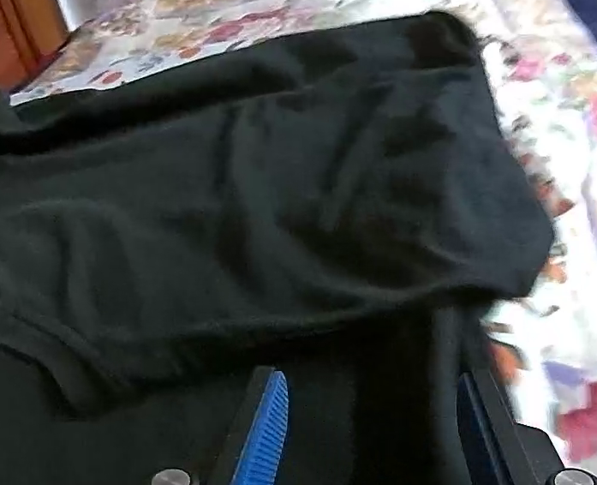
is the camera less than 70 cm away from the point at 208,53 No
How far is the point at 25,46 from me, looking through this camera, in cm? A rough figure will do. Just the number. 123
Range to the point at 355,6, in cm? A rough figure will do. Just the number. 118
Range to the point at 554,2, in cm? A rough figure will do. Just the number. 104
